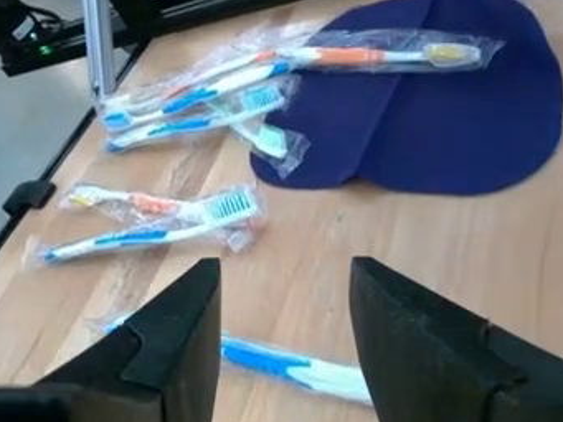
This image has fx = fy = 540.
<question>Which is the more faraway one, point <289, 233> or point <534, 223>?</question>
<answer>Point <289, 233></answer>
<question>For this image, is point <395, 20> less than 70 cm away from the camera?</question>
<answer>Yep</answer>
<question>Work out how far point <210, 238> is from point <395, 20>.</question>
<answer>About 21.0 cm</answer>
